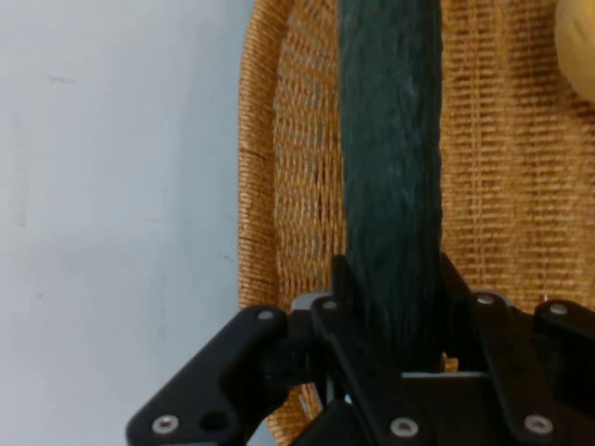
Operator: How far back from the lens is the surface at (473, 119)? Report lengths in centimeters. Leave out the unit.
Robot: 28.7
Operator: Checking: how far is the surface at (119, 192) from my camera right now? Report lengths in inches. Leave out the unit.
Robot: 14.0
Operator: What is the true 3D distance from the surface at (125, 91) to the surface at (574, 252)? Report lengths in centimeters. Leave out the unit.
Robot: 27.5
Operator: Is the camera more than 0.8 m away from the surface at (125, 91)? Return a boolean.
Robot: false
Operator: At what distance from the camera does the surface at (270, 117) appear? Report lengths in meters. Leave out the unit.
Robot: 0.302
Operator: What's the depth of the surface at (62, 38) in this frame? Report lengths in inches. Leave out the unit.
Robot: 14.9
